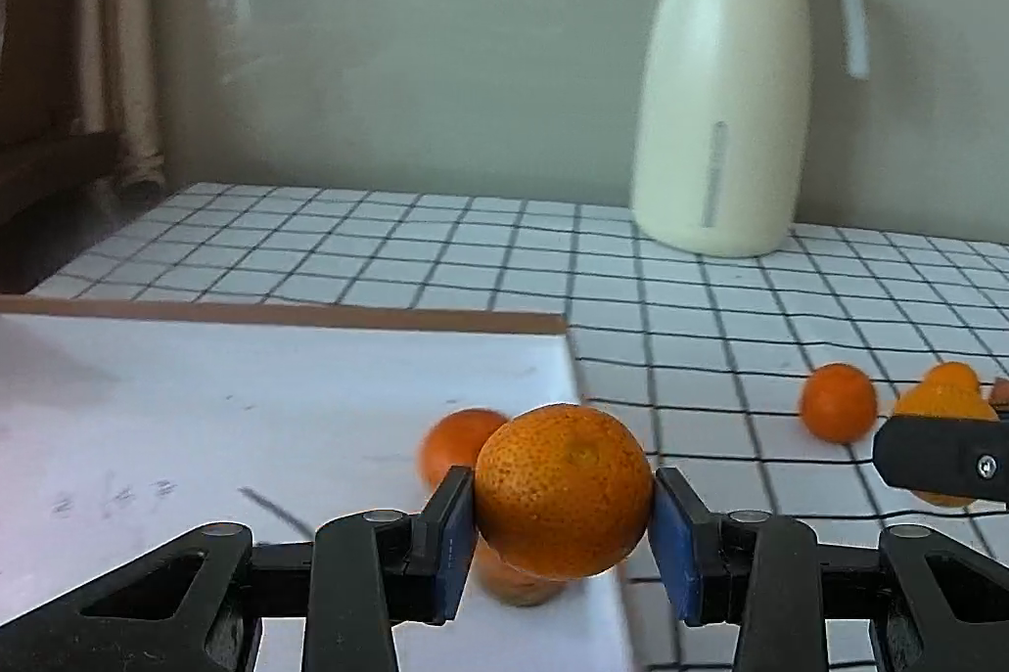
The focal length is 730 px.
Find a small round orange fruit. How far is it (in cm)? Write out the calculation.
Position in the image: (563, 478)
Edge pixels: (563, 404), (563, 579)
Apparent size = 579 - 404 = 175 px
Actual size: about 3.4 cm
Distance from the camera = focal length * actual size / apparent size = 730 * 3.4 / 175 = 14.2 cm
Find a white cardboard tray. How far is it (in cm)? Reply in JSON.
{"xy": [73, 434], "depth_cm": 28.2}
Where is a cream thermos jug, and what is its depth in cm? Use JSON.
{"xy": [725, 81], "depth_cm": 49.2}
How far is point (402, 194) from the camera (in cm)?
63.3
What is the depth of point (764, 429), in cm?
34.2
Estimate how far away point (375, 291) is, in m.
0.452
